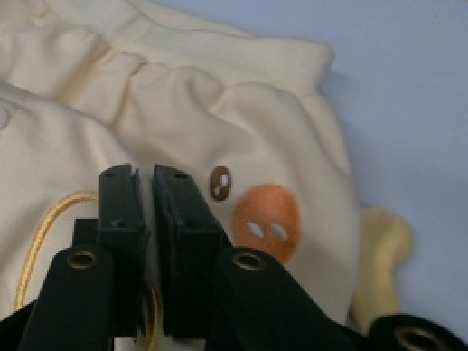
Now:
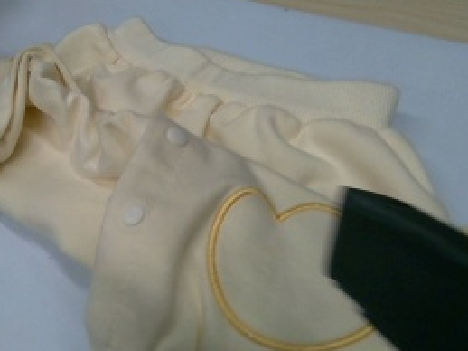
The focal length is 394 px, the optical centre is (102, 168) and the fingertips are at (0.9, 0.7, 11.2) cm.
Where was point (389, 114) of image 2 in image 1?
[318, 78]
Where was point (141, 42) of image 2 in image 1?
out of view
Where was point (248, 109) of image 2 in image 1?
[169, 71]
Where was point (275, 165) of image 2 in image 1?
[186, 136]
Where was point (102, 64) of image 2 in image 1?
[27, 17]
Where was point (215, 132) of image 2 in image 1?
[133, 97]
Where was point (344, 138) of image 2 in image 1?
[264, 105]
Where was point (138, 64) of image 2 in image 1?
[66, 17]
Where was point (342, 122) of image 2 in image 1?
[264, 86]
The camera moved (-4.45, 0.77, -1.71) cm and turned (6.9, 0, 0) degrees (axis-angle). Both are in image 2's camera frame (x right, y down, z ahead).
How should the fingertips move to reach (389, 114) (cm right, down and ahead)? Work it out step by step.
Match in image 1: (318, 78)
Lens distortion: small
With the camera's turn undone = (318, 78) rotated by (-6.9, 0, 0) degrees = (314, 127)
Parallax in x = 314 − 389 = -75 px
Pixels from centre = 314 − 102 = 212 px
Depth = (focal length × move right − pixels from centre × move ahead) ÷ parallax = (394 × (-4.45) − 212 × (-1.71)) ÷ (-75) = (-1753.3 − (-362.52)) ÷ (-75) = -1390.78 ÷ (-75) = 18.5 cm
Right of the camera = (x − centre x) × depth ÷ focal length = (389 − 102) × 18.5 ÷ 394 = 13.5 cm
Down from the camera = (y − centre y) × depth ÷ focal length = (114 − 168) × 18.5 ÷ 394 = -2.5 cm
Offset = (right, down, depth) − fingertips = (13.5, -2.5, 18.5) − (0.9, 0.7, 11.2) = (12.6, -3.2, 7.3) cm
Would closing now pinch that exact spot? no
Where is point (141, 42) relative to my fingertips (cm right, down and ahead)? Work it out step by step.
Match in image 1: out of view, so can't triangulate
Estimated depth ≈ 26.6 cm
Right of the camera = (x − centre x) × depth ÷ focal length = (141 − 102) × 26.6 ÷ 394 = 2.6 cm
Down from the camera = (y − centre y) × depth ÷ focal length = (42 − 168) × 26.6 ÷ 394 = -8.5 cm
Offset = (right, down, depth) − fingertips = (2.6, -8.5, 26.6) − (0.9, 0.7, 11.2) = (1.7, -9.2, 15.4) cm
Would closing now pinch that exact spot? no
